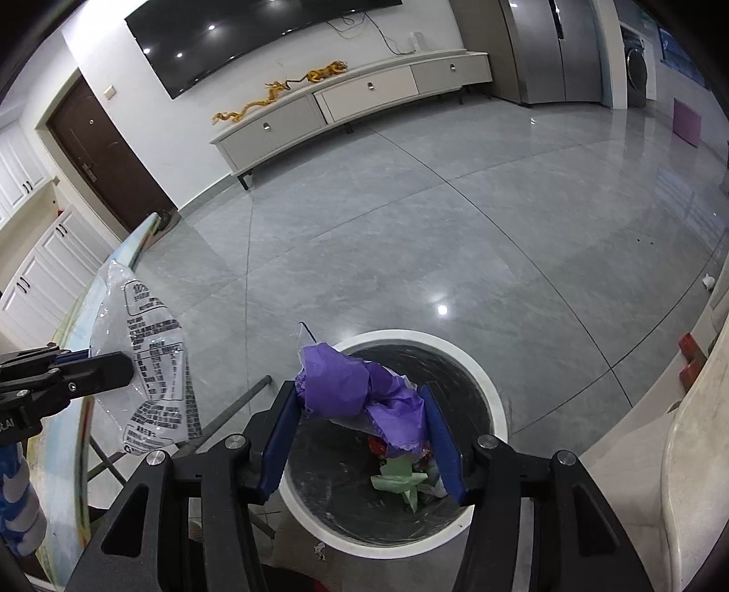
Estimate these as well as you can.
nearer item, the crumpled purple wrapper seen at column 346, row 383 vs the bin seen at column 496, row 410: The crumpled purple wrapper
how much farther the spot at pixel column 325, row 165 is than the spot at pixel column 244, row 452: 48.7 inches
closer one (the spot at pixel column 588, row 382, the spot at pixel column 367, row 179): The spot at pixel column 588, row 382
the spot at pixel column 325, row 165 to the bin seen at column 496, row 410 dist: 56.2 inches
